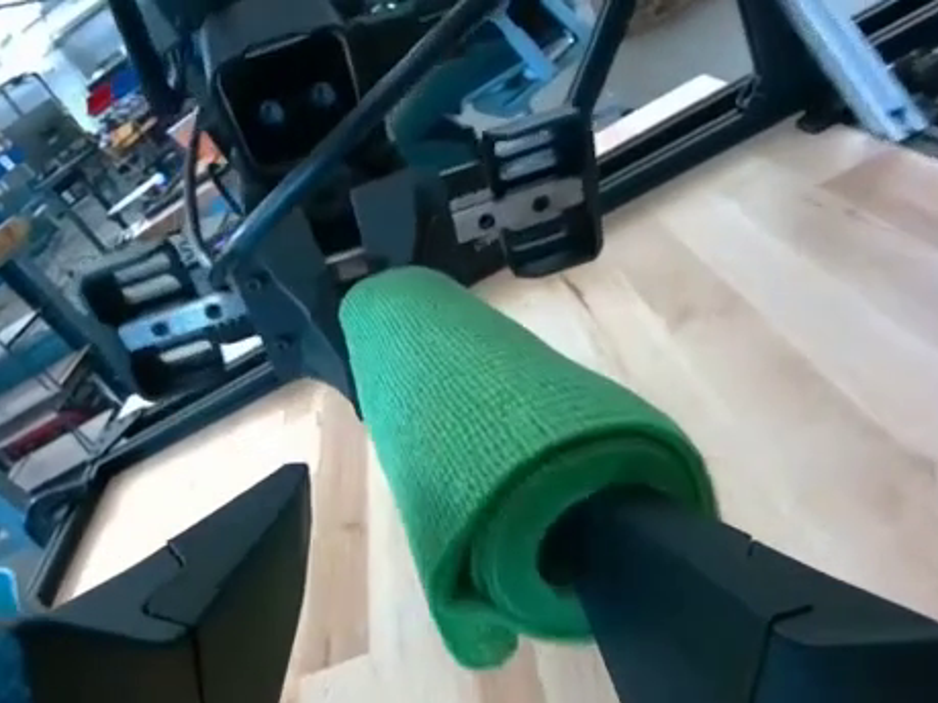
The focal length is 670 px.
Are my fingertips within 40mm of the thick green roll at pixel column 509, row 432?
Yes
